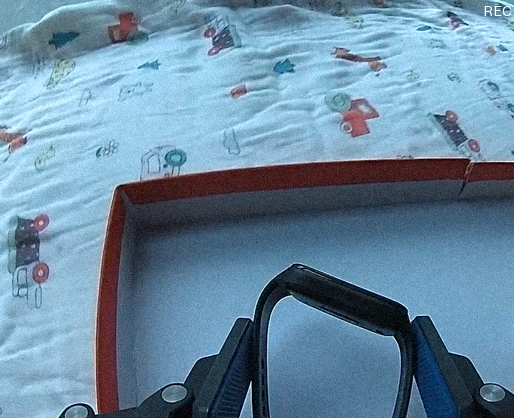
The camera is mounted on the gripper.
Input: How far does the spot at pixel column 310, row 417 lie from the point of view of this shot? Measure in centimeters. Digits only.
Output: 12.3
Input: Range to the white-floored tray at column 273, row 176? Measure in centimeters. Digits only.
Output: 16.5
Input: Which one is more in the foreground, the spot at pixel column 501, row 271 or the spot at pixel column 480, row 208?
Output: spot at pixel column 501, row 271
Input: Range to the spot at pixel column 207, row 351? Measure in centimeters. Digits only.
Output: 14.1
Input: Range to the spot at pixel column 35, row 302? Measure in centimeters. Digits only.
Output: 15.3
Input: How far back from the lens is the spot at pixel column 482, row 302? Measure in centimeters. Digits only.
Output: 14.7
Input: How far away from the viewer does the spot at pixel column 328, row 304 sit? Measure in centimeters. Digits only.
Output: 10.9
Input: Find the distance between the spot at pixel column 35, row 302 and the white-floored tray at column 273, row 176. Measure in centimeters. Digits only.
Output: 14.0
